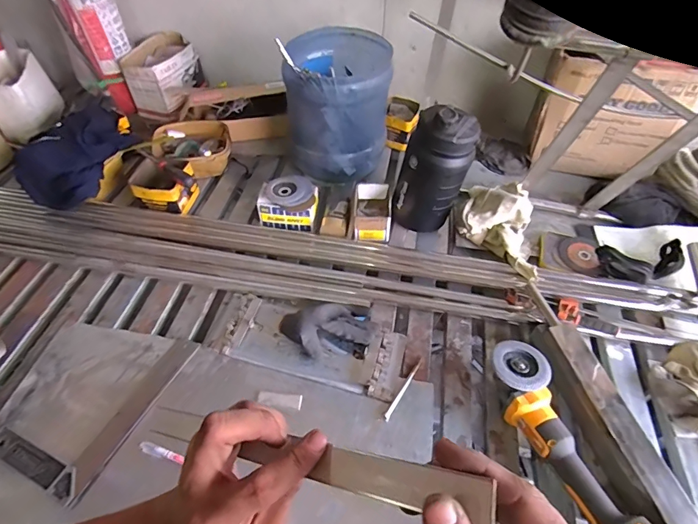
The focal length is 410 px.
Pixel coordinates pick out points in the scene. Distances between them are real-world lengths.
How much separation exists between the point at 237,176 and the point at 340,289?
46.2cm

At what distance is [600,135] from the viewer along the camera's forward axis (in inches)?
39.26

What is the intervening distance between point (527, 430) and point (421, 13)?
3.324 feet

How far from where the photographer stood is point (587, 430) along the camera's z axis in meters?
0.68

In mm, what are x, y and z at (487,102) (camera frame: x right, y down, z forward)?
(425, -487, 1257)

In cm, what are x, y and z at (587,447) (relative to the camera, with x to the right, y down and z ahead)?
(39.1, 30.5, 67.4)

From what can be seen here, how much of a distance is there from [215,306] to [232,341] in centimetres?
10.2

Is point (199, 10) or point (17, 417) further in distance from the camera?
point (199, 10)

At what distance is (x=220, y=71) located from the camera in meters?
1.27

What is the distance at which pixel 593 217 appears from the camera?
0.97 m

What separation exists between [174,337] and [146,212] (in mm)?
337

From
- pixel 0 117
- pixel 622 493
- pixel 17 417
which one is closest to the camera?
pixel 622 493

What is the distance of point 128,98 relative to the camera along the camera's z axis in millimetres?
1190

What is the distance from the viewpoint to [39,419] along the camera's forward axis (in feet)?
2.24

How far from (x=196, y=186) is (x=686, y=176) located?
3.878 ft

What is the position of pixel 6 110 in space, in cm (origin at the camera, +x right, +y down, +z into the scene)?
(-85.4, -37.8, 102.4)

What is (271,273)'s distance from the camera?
0.88 metres

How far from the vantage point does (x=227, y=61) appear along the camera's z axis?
49.28 inches

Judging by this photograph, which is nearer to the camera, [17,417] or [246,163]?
[17,417]

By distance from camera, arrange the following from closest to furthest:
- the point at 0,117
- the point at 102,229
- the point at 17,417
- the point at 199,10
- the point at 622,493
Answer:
the point at 622,493 < the point at 17,417 < the point at 102,229 < the point at 0,117 < the point at 199,10

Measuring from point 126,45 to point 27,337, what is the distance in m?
0.81

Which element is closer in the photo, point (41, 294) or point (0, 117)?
point (41, 294)

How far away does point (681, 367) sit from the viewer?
72.7cm
